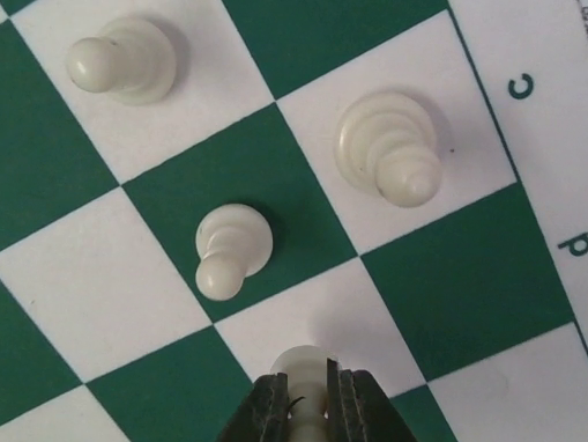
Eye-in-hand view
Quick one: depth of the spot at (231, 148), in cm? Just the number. 10.1
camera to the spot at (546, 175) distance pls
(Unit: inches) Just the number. 3.9
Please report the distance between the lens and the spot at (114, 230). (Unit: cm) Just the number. 10.8
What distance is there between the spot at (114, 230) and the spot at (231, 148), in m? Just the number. 0.032
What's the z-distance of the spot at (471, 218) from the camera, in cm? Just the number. 10.4
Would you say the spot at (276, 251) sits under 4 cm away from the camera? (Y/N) N.
